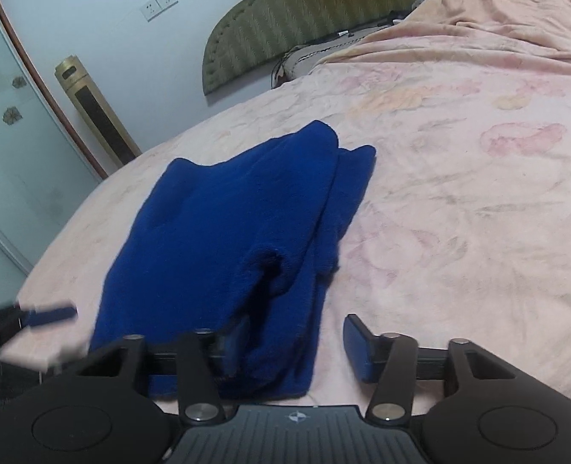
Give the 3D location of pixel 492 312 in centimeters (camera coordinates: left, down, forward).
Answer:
(-10.0, 3.8, 12.6)

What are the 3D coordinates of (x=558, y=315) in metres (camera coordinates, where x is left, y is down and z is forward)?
(-0.126, 0.037, 0.103)

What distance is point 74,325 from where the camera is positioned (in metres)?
0.315

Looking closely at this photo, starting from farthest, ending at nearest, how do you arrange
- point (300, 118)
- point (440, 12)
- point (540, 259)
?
1. point (440, 12)
2. point (300, 118)
3. point (540, 259)

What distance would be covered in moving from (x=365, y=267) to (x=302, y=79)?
0.568 meters

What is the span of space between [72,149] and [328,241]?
5.670 feet

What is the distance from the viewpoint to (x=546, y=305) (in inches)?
4.34

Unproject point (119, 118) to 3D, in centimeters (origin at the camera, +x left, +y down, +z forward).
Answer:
(85.9, -59.3, 141.4)

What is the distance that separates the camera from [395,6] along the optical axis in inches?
46.13

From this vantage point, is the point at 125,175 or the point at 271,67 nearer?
the point at 125,175

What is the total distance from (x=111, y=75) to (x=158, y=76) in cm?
26.1

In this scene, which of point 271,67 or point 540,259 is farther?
point 271,67

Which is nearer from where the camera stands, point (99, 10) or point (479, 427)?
point (479, 427)

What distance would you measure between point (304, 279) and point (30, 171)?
4.879 feet

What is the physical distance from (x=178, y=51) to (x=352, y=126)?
1320 mm

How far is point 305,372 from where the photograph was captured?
15.0 centimetres

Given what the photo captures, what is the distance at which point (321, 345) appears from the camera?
16.5cm

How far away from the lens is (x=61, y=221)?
1174 mm

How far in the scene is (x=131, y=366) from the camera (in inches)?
2.76

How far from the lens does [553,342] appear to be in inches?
3.80

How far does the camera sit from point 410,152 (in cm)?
25.5

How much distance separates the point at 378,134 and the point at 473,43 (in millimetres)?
254

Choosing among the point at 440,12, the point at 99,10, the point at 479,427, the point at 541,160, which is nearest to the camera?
the point at 479,427
